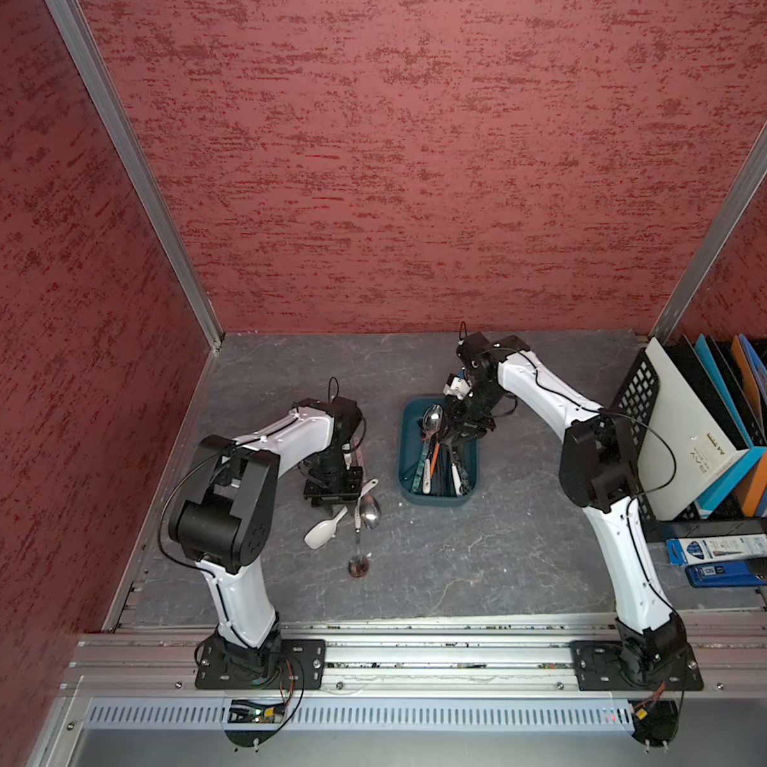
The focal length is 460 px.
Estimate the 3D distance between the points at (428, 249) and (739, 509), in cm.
80.4
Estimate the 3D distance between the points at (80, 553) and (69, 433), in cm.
20.8
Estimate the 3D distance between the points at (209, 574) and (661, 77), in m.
1.02
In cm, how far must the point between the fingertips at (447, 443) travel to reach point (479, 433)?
8.6
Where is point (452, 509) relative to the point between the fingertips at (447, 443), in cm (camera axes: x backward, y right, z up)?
3.0, 0.8, -12.8
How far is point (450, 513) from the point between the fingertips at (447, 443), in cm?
14.0
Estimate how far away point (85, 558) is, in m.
0.79
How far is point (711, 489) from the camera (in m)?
0.77
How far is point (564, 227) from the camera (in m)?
1.01
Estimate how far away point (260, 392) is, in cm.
111.3
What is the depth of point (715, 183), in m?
0.94
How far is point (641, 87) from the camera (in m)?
0.80
